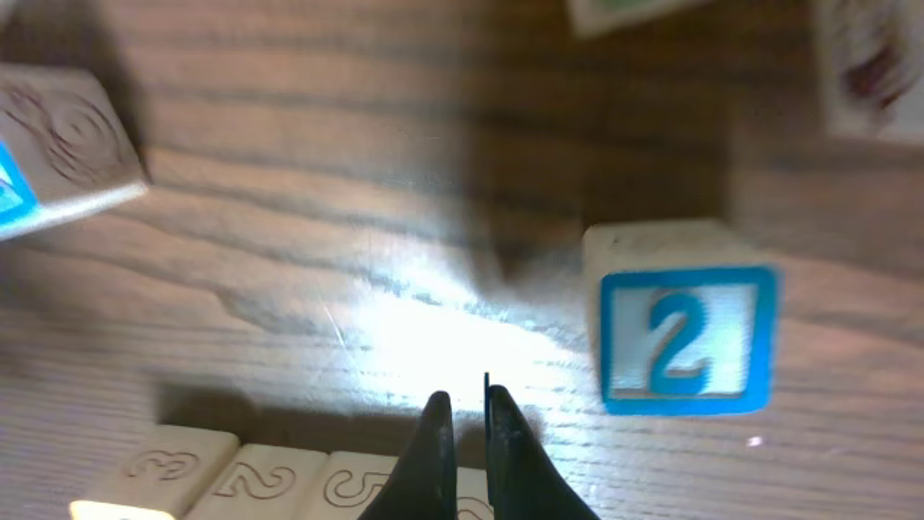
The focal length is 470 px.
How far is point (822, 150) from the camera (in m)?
0.10
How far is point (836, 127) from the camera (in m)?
0.10
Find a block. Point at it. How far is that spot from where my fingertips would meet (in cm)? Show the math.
Where the fingertips would meet: pixel (456, 430), depth ≈ 9.5 cm
Block: pixel (682, 282), depth ≈ 7.9 cm
Forward = object depth - fingertip depth = 7.9 - 9.5 = -1.6 cm
Right of the fingertips ≈ 3.8 cm
Down from the fingertips ≈ -3.1 cm
Total distance = sqrt(forward^2 + right^2 + down^2) = sqrt((-1.6)^2 + 3.8^2 + (-3.1)^2) = 5.2 cm
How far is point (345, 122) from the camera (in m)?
0.11
